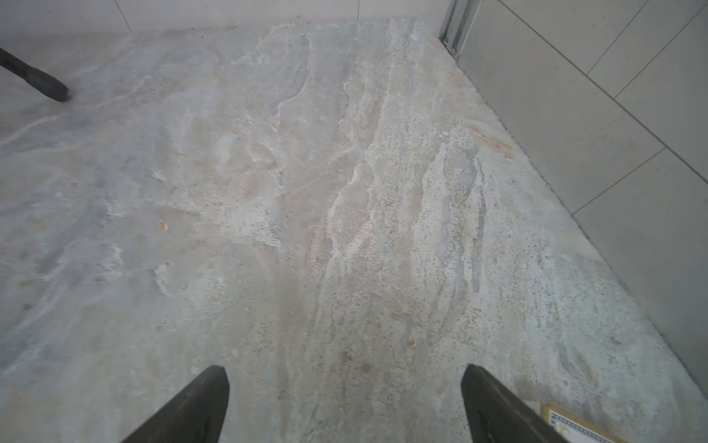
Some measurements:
Measured from the camera, the closer of the point at (274, 153) and the point at (409, 248) is the point at (409, 248).
Measured from the camera, the closer of the point at (422, 134) and the point at (387, 274) is the point at (387, 274).
Measured from the camera, the closer of the point at (240, 367) and the point at (80, 109) is the point at (240, 367).
The distance between the lens and the point at (69, 294) is 16.5 cm.
